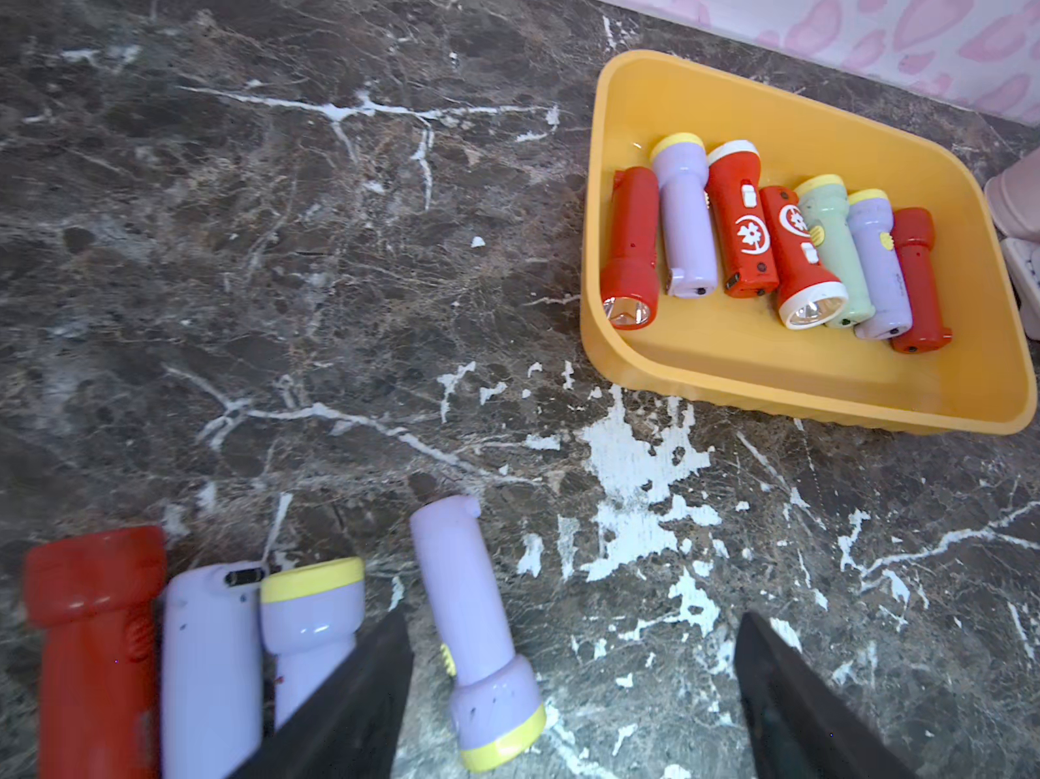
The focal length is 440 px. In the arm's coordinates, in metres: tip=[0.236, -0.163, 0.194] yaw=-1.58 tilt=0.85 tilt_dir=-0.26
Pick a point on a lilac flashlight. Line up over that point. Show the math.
Lilac flashlight: pixel (472, 627)
Going straight down, the gripper lands at: (496, 586)
Offset right in the picture ≈ -0.011 m
Offset up in the picture ≈ -0.018 m
Picture right, in the arm's axes = (cos(yaw), sin(yaw)) = (cos(-1.58), sin(-1.58)) = (-0.009, -1.000)
Picture up, in the arm's axes = (-sin(yaw), cos(yaw)) = (1.000, -0.009)
Move = offset right × picture right + offset up × picture up = -0.011 × (-0.009, -1.000) + (-0.018) × (1.000, -0.009) = (-0.018, 0.011) m
Goal = tip + move = (0.236, -0.163) + (-0.018, 0.011) = (0.218, -0.152) m
Distance to move = √((-0.018)² + 0.011²) = 0.021 m
Lined up already (within 0.02 m)? 0.021 ≥ 0.02, so no
